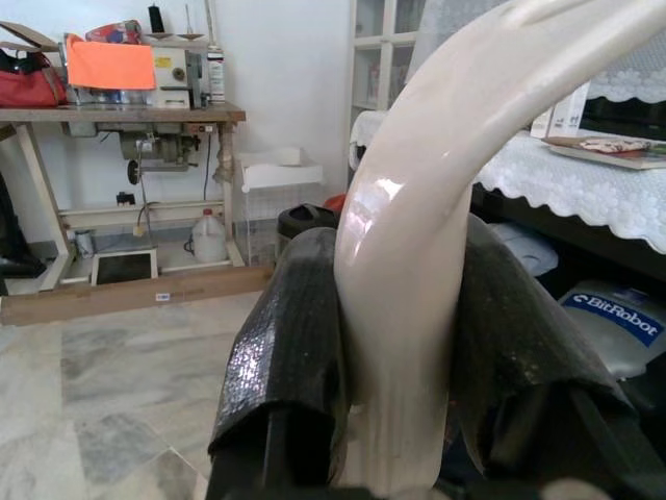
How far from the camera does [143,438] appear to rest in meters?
1.05

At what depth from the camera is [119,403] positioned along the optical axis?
1.15m

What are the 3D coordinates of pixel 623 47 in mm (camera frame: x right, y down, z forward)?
(54, -36, 79)

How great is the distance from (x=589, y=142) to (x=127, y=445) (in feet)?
4.01

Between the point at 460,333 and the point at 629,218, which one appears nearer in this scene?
the point at 460,333

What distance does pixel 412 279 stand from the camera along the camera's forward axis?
6.1 centimetres

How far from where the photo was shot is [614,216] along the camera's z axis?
2.360 ft

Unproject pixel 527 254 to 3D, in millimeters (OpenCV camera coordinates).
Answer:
(418, 26, 909)

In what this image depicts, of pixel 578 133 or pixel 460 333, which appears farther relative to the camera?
pixel 578 133

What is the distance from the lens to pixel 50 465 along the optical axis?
98.0 centimetres

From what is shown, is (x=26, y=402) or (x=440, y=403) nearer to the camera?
(x=440, y=403)

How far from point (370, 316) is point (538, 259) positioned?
94.7 cm

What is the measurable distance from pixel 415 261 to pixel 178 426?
3.953 ft

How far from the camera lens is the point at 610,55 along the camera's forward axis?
0.08 metres

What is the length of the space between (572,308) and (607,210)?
0.18 m

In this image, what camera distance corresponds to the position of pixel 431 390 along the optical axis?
2.88 inches

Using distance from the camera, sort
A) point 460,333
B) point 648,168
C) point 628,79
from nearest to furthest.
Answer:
point 460,333 < point 648,168 < point 628,79

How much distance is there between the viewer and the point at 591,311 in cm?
74.3

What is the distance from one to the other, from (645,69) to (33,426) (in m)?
1.66

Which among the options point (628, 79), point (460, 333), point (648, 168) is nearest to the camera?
point (460, 333)

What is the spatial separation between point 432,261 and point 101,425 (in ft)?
4.20

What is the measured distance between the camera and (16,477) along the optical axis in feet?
3.12

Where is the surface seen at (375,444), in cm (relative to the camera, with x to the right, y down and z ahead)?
(0.8, 3.7, 7.6)
